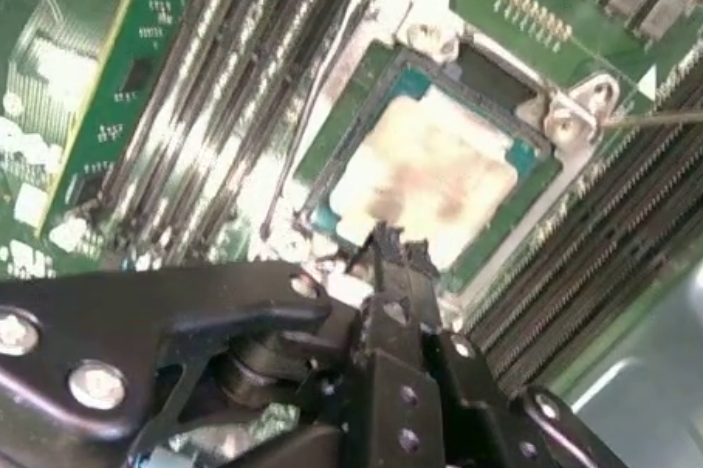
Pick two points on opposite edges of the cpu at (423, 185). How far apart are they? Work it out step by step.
Real span: about 4.3 cm
Edge pixels: (363, 141), (482, 227)
Span in the image = sqrt((482 - 363)^2 + (227 - 141)^2) = 147 px
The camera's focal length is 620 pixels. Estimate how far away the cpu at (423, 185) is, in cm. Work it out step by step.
Depth = focal length * real span / span in the image = 620 * 4.3 / 147 = 18.1 cm
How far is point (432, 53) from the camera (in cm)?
15.9
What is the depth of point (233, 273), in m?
0.11
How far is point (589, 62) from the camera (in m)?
0.16
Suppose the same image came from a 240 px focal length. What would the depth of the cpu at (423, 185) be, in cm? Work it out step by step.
Depth = focal length * real span / span in the image = 240 * 4.3 / 147 = 7.0 cm
